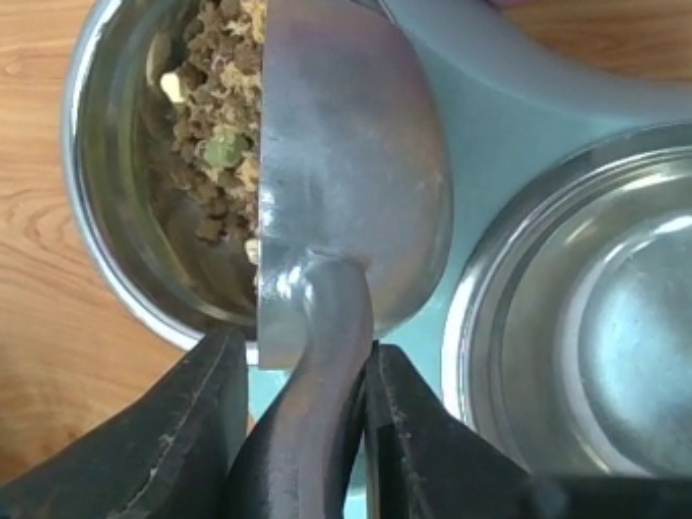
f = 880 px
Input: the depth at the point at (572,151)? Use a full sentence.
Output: Along the camera's viewing axis, the point at (572,151) is 216 mm out.
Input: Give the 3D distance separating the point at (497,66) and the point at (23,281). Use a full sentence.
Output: The distance from the point at (497,66) to the point at (23,281) is 254 mm.
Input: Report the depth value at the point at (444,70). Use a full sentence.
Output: Along the camera's viewing axis, the point at (444,70) is 229 mm out.
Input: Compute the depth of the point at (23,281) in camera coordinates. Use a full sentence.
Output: Along the camera's viewing axis, the point at (23,281) is 392 mm out.
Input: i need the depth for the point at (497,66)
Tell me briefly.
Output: The scene depth at the point at (497,66) is 229 mm.
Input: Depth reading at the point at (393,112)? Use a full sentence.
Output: Along the camera's viewing axis, the point at (393,112) is 169 mm out.
